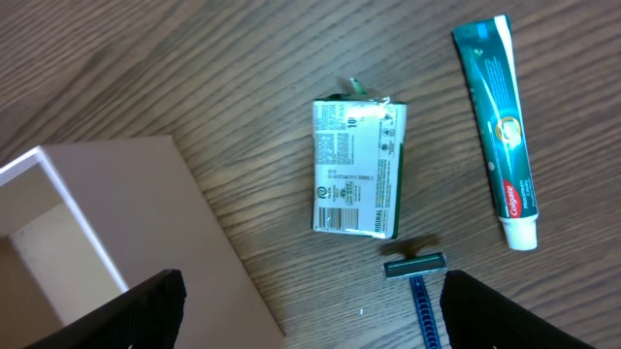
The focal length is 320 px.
To correct an aim that landed on the teal toothpaste tube when the small packet at <359, 119> was the target, which way in the image should it move, left or right?
a: right
b: left
b

In which direction, leftward or rightward from the camera, would a sideways sweep of the teal toothpaste tube bring it into contact with the small packet at <359, 119>?
a: leftward
b: rightward
a

